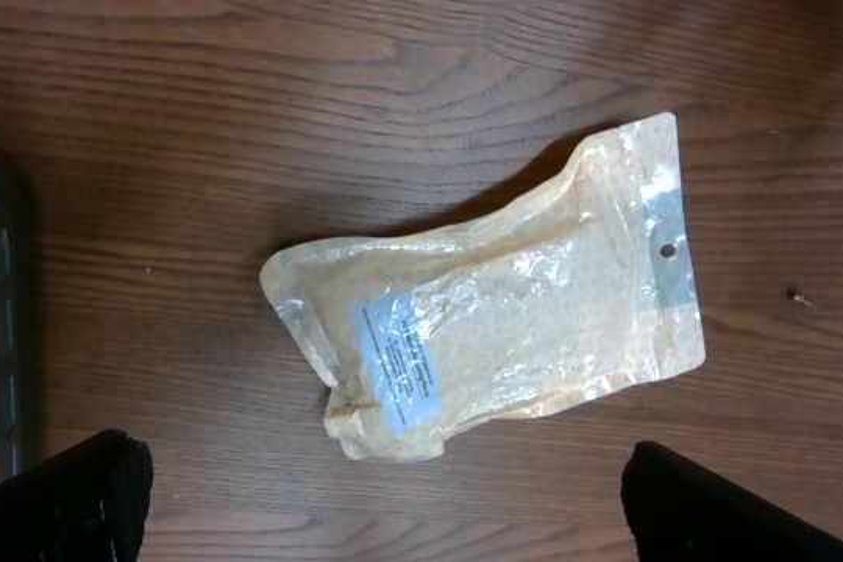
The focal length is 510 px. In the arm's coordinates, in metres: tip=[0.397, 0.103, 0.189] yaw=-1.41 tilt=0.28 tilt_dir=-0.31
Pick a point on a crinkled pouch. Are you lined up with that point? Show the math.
Crinkled pouch: pixel (506, 314)
Spot straight below the gripper: (337, 281)
Offset right in the image: about 0.089 m
Offset up in the image: about -0.020 m
Image right, in the arm's axes = (cos(yaw), sin(yaw)) = (cos(-1.41), sin(-1.41)) = (0.160, -0.987)
Image up, in the arm's axes = (-sin(yaw), cos(yaw)) = (0.987, 0.160)
Move = offset right * image right + offset up * image up = 0.089 * (0.160, -0.987) + (-0.020) * (0.987, 0.160) = (-0.006, -0.091) m
New position = tip + move = (0.397, 0.103) + (-0.006, -0.091) = (0.391, 0.012) m
Distance to move = sqrt((-0.006)^2 + (-0.091)^2) = 0.091 m
Lined up (within 0.02 m)? 0.091 >= 0.02, so no
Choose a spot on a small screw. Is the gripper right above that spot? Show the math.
Small screw: pixel (793, 295)
Spot straight below the gripper: (337, 281)
Offset right in the image: about 0.297 m
Offset up in the image: about -0.021 m
Image right, in the arm's axes = (cos(yaw), sin(yaw)) = (cos(-1.41), sin(-1.41)) = (0.160, -0.987)
Image up, in the arm's axes = (-sin(yaw), cos(yaw)) = (0.987, 0.160)
Move = offset right * image right + offset up * image up = 0.297 * (0.160, -0.987) + (-0.021) * (0.987, 0.160) = (0.027, -0.296) m
New position = tip + move = (0.397, 0.103) + (0.027, -0.296) = (0.424, -0.193) m
Distance to move = sqrt(0.027^2 + (-0.296)^2) = 0.297 m
Lined up (within 0.02 m)? 0.297 >= 0.02, so no
